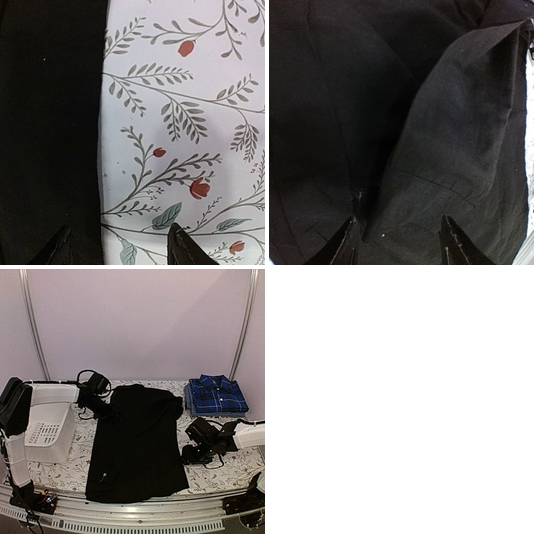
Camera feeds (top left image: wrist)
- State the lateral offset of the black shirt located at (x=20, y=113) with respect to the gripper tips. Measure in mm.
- For the fingers to line up with the black shirt located at (x=20, y=113), the hand should shift 66 mm left.
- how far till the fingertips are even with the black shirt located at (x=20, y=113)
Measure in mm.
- For the fingertips to be even with the black shirt located at (x=20, y=113), the arm must advance 50 mm.
